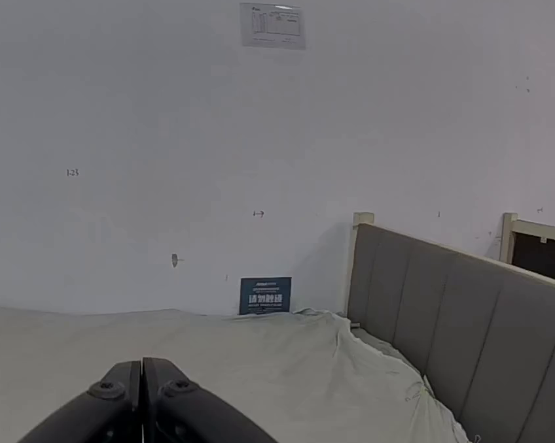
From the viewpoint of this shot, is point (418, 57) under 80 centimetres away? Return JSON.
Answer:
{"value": false}
